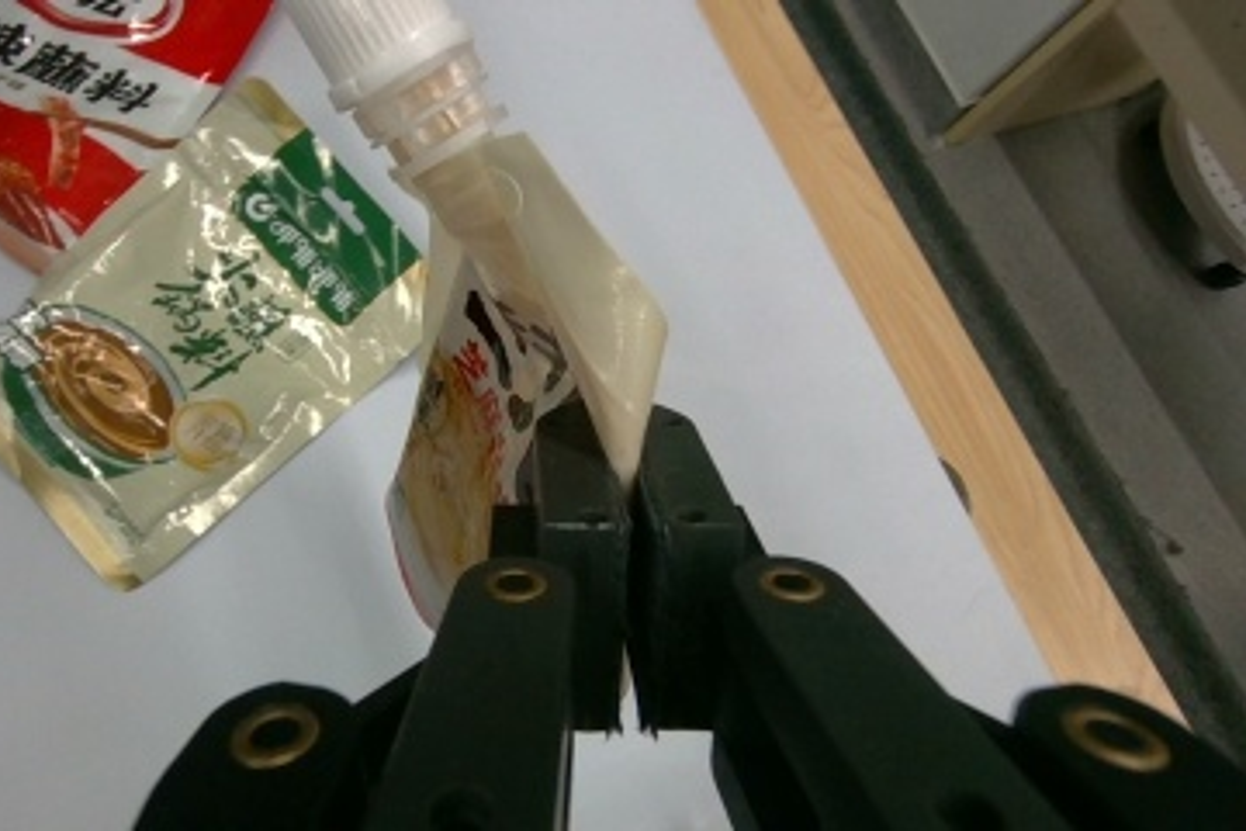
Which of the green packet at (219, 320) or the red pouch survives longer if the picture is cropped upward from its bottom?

the red pouch

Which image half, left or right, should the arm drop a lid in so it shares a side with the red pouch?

left

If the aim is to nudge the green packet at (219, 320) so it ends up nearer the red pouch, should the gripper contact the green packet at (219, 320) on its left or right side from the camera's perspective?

right

